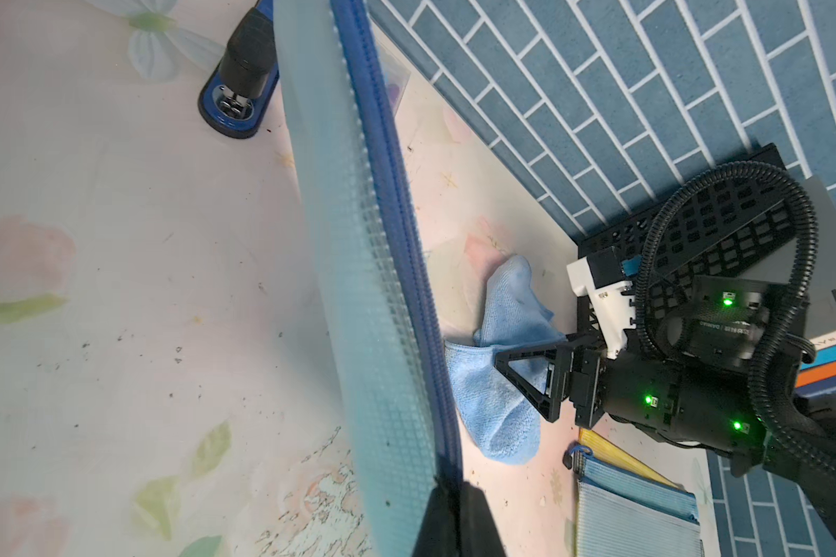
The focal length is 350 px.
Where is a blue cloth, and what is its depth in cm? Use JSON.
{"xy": [502, 418], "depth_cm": 35.2}
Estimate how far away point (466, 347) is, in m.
0.35
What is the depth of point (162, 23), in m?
0.27
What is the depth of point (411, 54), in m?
0.48
